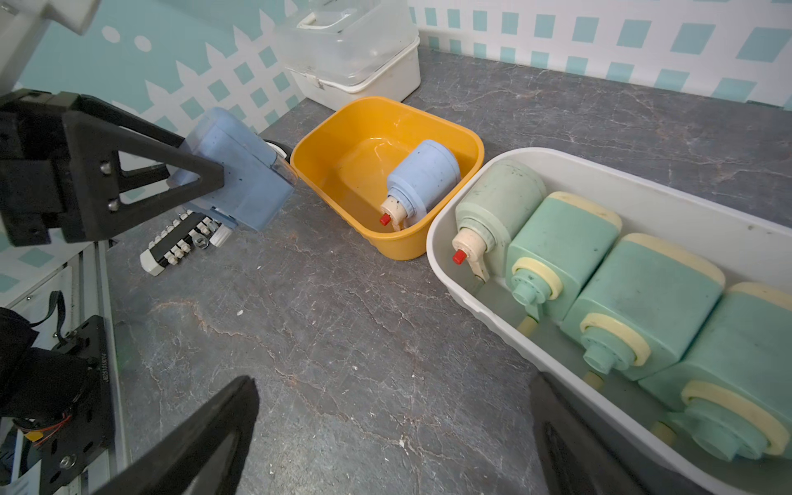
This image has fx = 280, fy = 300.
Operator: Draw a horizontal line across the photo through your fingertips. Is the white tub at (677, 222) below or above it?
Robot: above
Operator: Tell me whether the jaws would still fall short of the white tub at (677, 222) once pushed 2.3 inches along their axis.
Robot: yes
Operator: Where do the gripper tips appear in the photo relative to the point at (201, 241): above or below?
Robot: below
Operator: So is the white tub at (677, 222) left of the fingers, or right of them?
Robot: right
